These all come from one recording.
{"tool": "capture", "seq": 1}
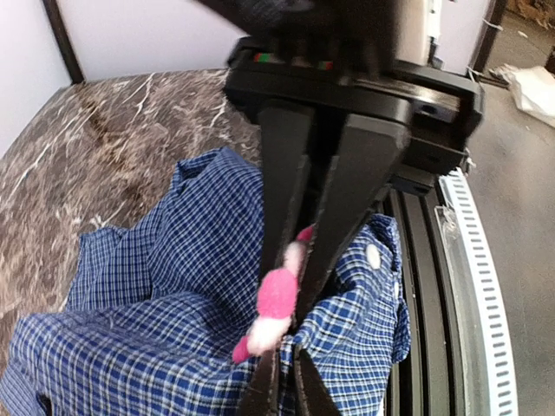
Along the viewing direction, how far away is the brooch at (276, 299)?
0.099 m.

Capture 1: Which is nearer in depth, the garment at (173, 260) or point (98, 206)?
The garment at (173, 260).

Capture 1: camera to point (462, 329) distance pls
0.241 m.

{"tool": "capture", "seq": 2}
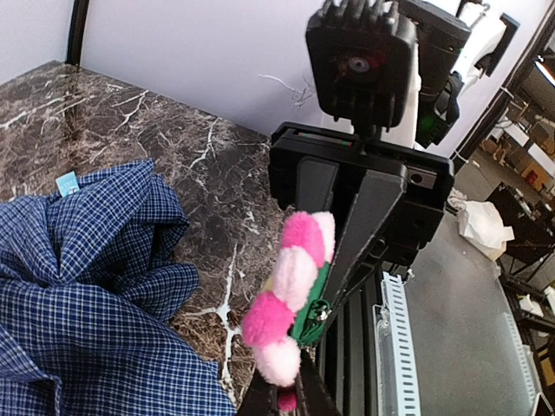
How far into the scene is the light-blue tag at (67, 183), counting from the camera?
0.224 m.

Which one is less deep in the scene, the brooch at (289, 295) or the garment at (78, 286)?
The brooch.

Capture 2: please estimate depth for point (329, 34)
0.082 m.

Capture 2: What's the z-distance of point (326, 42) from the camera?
0.086 m.

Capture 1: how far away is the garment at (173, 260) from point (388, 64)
0.203 m.

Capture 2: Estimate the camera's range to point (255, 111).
0.653 m.

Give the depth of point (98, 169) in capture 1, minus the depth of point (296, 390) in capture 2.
0.328 m.

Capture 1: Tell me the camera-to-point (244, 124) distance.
0.446 m.

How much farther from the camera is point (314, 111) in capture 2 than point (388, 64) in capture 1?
0.543 m.

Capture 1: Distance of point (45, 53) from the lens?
0.519 m.

